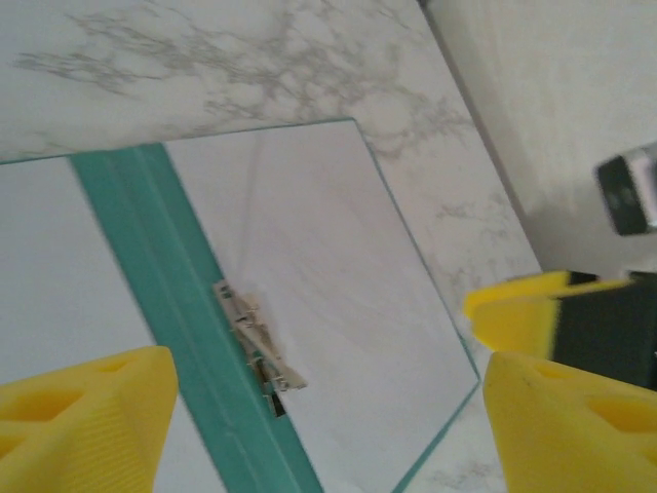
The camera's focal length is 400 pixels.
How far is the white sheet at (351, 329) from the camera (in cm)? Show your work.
Actual size ≈ 30.1 cm
Endpoints: (260, 131), (414, 463)
Size in pixels = √((414 − 260)² + (463 − 131)²) = 366 px
Depth = focal length × actual size / size in pixels = 400 × 30.1 / 366 = 32.9 cm
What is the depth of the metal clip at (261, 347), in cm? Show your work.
Actual size ≈ 8.4 cm
Endpoints: (224, 281), (285, 390)
Size in pixels = √((285 − 224)² + (390 − 281)²) = 125 px
Depth = focal length × actual size / size in pixels = 400 × 8.4 / 125 = 26.9 cm
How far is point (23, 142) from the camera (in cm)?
22.5
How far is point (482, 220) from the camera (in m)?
0.527
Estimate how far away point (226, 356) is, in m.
0.256
